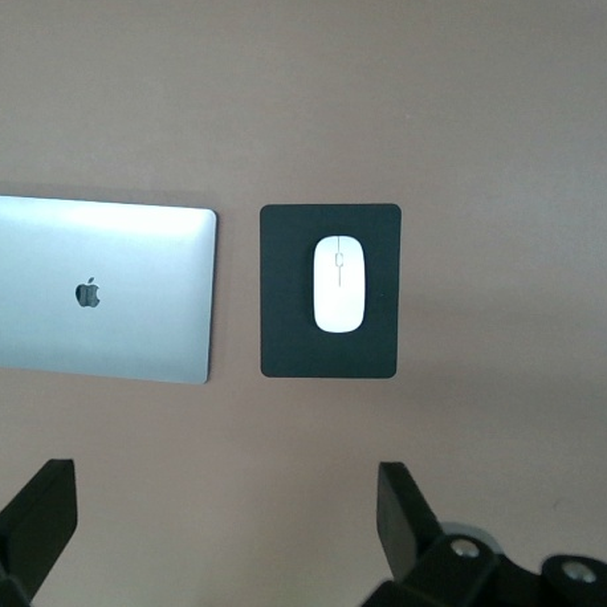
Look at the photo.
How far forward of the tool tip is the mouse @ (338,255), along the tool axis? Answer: Approx. 42.3cm.
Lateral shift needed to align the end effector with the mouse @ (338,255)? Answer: Right: 10.0cm.
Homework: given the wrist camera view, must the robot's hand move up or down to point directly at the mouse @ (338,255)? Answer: Up.
